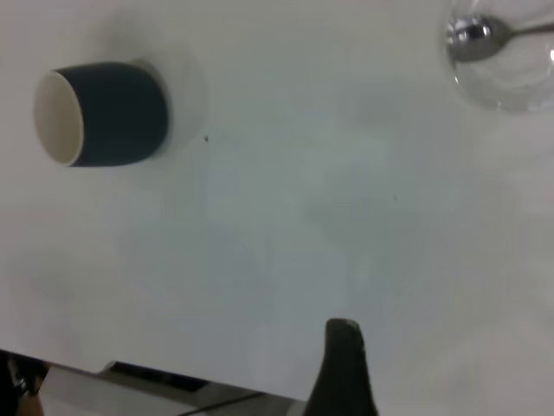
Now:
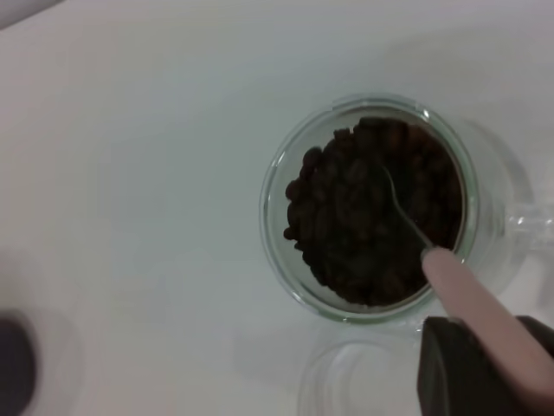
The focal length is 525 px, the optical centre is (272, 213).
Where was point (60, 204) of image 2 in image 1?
out of view
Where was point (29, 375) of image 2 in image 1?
[163, 105]
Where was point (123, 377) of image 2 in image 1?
[242, 79]
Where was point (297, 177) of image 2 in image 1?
out of view
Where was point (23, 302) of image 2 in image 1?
[142, 49]
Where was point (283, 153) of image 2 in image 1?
out of view
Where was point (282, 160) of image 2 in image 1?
out of view
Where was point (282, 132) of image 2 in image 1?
out of view
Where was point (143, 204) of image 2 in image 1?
out of view
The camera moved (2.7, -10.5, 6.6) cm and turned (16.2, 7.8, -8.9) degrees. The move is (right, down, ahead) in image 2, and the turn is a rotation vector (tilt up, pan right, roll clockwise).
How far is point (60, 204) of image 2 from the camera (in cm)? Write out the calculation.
Same point in image 1: out of view, so can't triangulate
Estimated depth ~ 41.5 cm
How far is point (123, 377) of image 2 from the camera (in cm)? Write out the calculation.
Same point in image 1: (242, 79)
Lens distortion: small
Without the rotation = (242, 79) rotated by (-16.2, -7.8, 8.9) degrees = (181, 221)
Parallax in y = 221 - 377 = -156 px
Pixels from centre = 221 - 213 = 8 px
Depth = (focal length * move down - pixels from centre * move ahead) / parallax = (525 * (-10.5) - 8 * 6.6) / (-156) = (-5512.5 - 52.8) / (-156) = -5565.3 / (-156) = 35.7 cm
